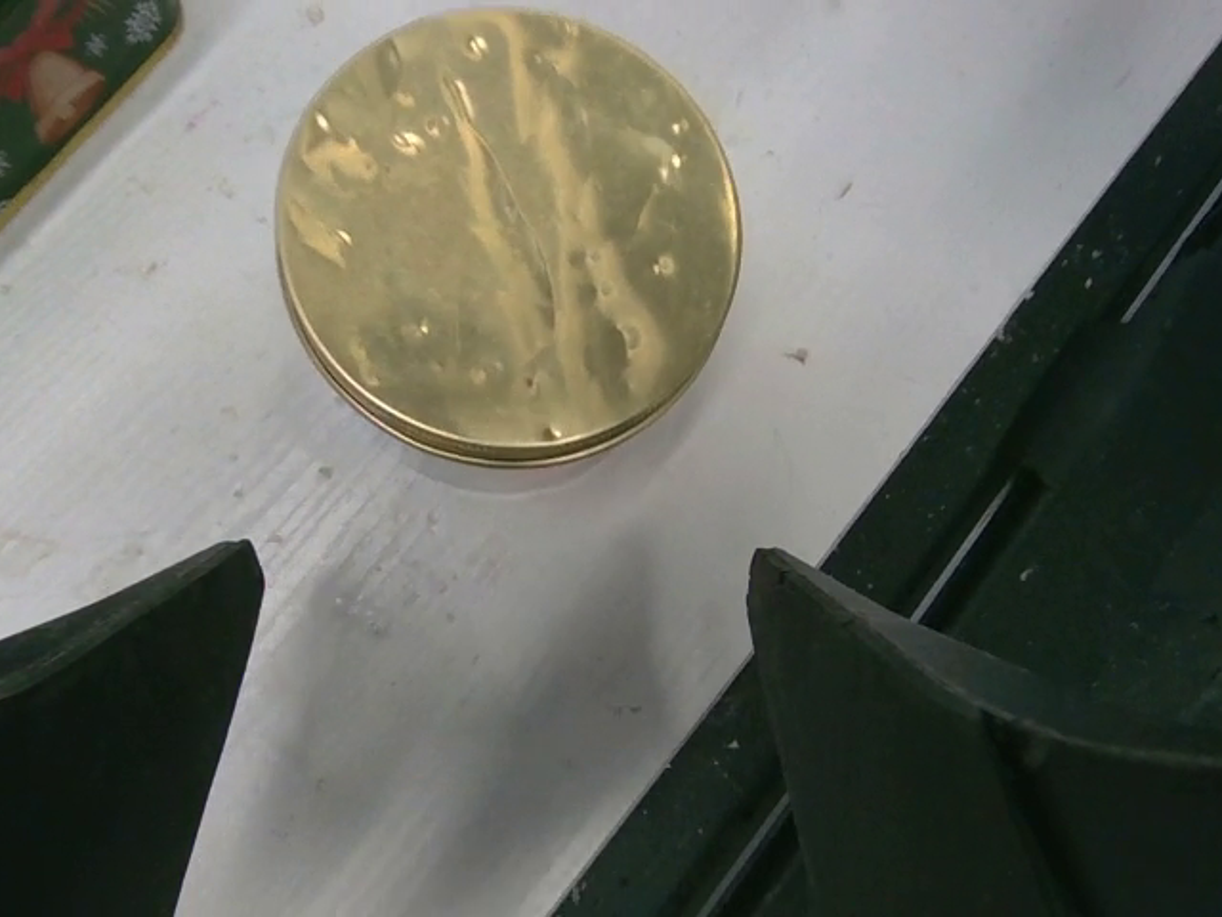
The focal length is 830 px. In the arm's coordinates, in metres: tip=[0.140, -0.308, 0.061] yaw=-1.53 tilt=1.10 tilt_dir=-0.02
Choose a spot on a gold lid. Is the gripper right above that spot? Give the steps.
Gold lid: at (508, 230)
Going straight down, the gripper lands at: (483, 581)
Offset right in the picture ≈ -0.002 m
Offset up in the picture ≈ 0.055 m
Picture right, in the arm's axes = (cos(yaw), sin(yaw)) = (cos(-1.53), sin(-1.53)) = (0.041, -0.999)
Picture up, in the arm's axes = (-sin(yaw), cos(yaw)) = (0.999, 0.041)
Move = offset right × picture right + offset up × picture up = -0.002 × (0.041, -0.999) + 0.055 × (0.999, 0.041) = (0.055, 0.004) m
New position = tip + move = (0.140, -0.308) + (0.055, 0.004) = (0.195, -0.304) m
Distance to move = √(0.055² + 0.004²) = 0.055 m
Lined up (within 0.02 m)? 0.055 ≥ 0.02, so no
